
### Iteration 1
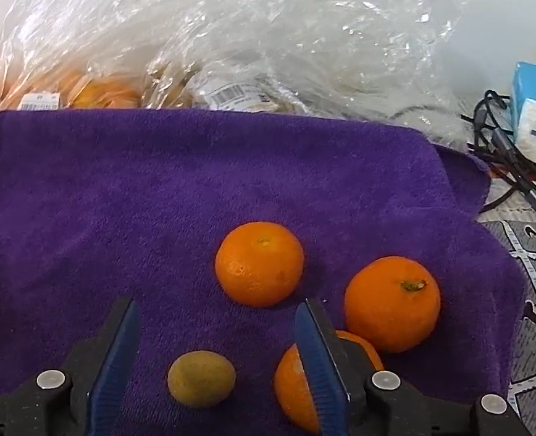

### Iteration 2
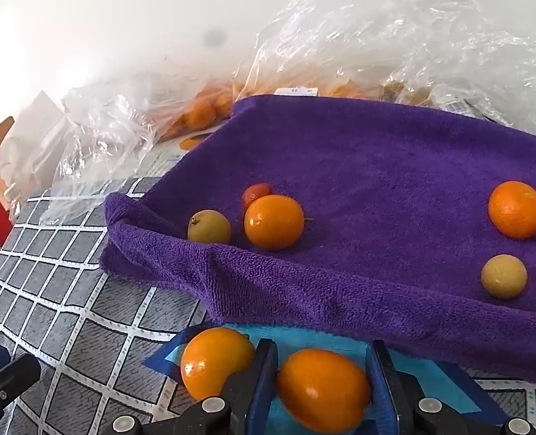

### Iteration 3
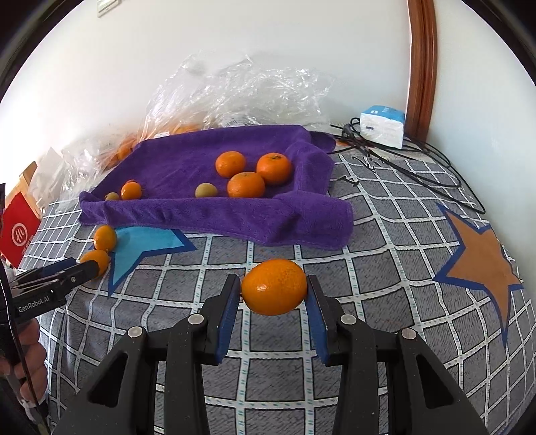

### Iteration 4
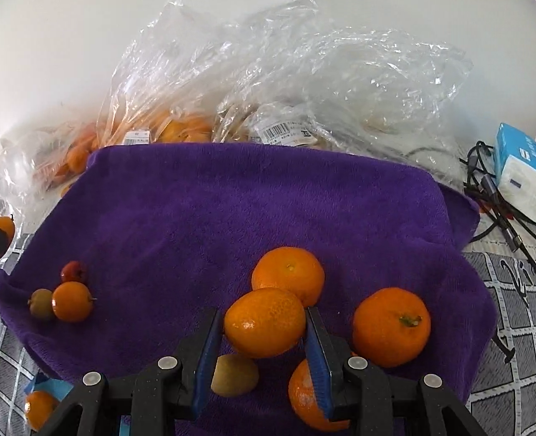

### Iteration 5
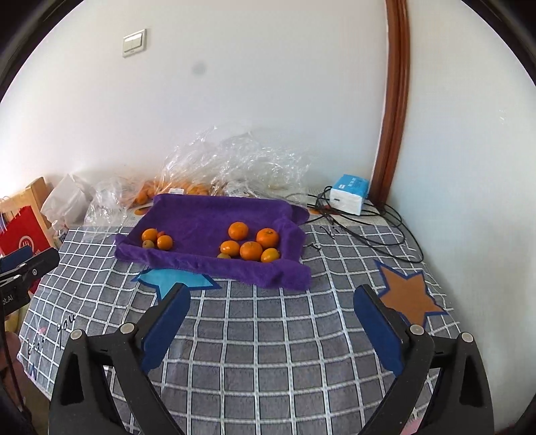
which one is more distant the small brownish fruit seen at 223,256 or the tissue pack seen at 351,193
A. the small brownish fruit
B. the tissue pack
B
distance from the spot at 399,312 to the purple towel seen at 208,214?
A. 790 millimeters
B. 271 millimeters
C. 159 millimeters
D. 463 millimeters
D
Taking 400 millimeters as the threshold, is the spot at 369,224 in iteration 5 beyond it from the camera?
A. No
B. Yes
B
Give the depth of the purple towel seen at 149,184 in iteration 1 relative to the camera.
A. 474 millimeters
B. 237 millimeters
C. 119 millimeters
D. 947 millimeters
B
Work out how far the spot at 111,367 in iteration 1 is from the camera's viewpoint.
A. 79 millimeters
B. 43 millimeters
A
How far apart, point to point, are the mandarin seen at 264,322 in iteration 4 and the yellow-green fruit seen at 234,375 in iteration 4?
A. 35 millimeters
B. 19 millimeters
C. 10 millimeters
A
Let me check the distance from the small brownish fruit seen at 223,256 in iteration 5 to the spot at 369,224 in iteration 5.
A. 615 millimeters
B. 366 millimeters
B
